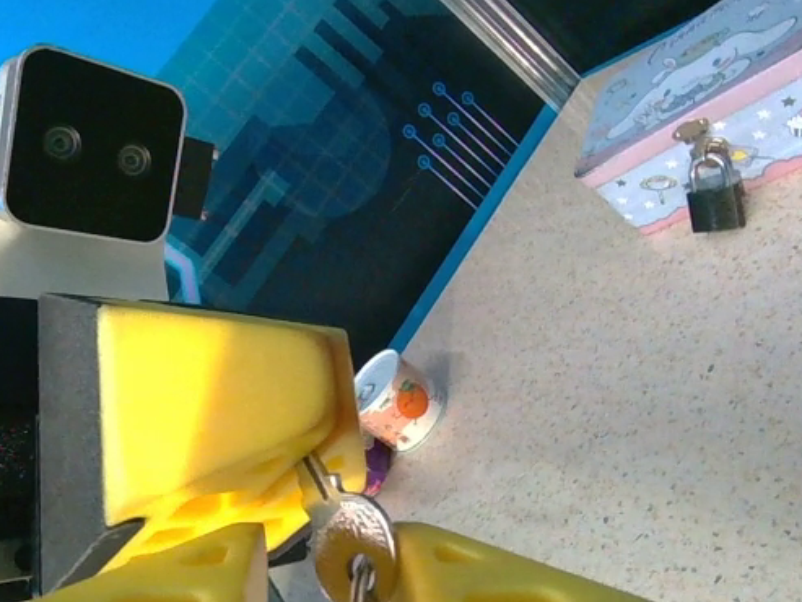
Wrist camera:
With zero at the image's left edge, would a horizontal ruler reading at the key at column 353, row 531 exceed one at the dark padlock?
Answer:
no
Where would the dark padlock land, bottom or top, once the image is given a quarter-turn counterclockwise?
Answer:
top
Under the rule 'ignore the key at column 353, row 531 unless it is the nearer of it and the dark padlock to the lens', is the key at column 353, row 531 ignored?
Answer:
no
